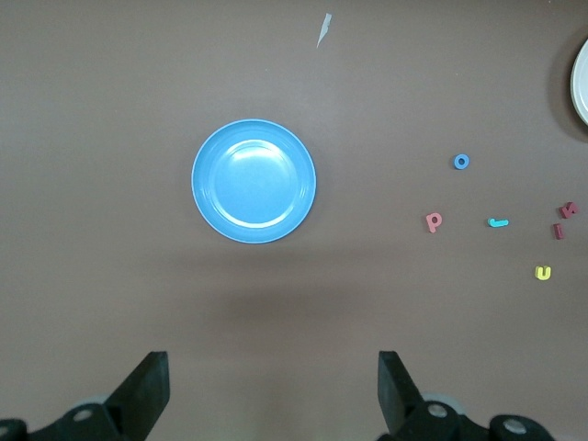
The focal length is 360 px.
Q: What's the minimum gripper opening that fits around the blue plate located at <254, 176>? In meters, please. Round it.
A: I'd put it at 0.20 meters.
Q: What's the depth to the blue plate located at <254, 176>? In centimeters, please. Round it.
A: 58 centimeters, roughly.
